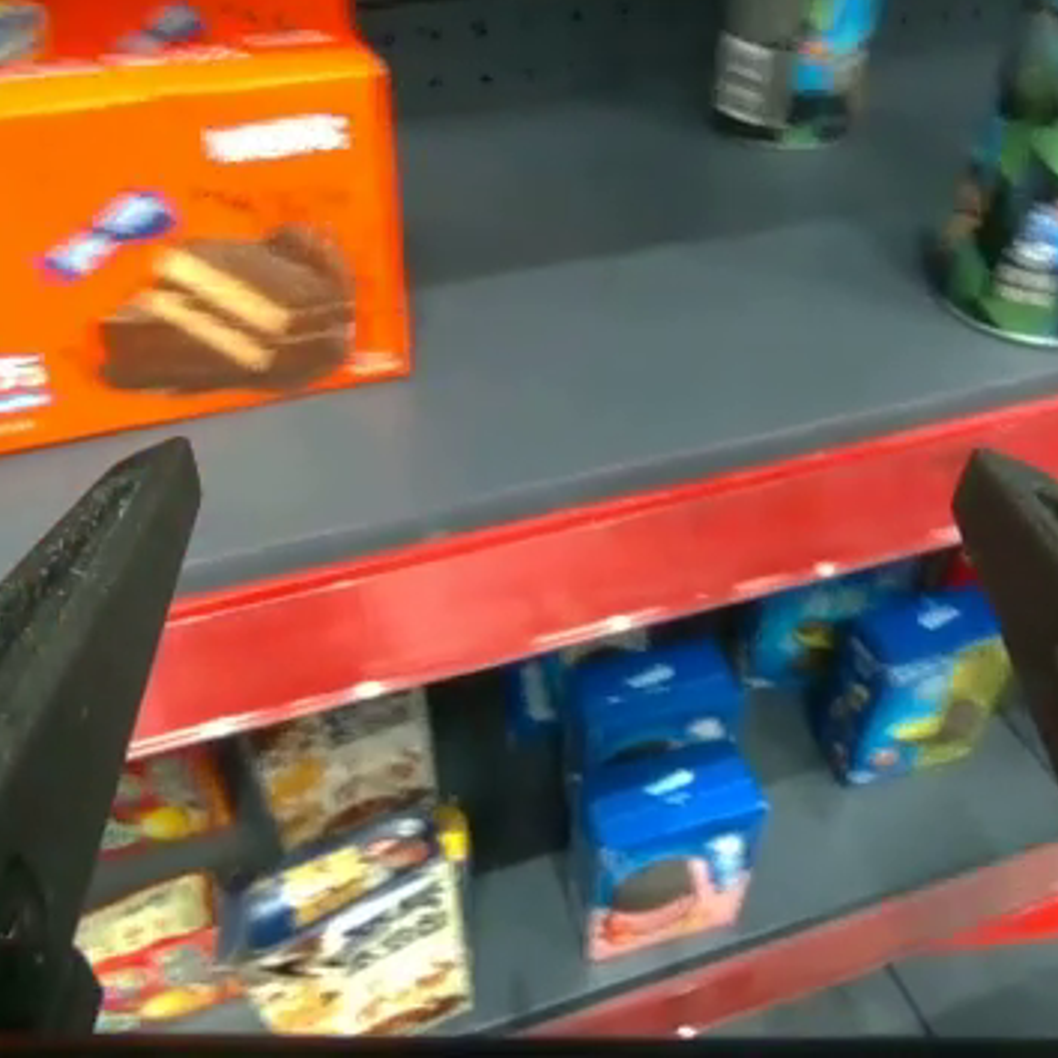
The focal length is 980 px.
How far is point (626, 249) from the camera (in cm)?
39.3
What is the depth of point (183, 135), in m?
0.254
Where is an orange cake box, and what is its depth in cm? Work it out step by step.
Position in the image: (37, 255)
Edge pixels: (11, 74), (62, 441)
Span in the image = sqrt((62 - 11)**2 + (441 - 74)**2) = 371 px
Actual span ~ 10.2 cm
Distance from the camera = focal length * actual span / span in the image = 980 * 10.2 / 371 = 26.9 cm
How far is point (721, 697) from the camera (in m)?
0.581
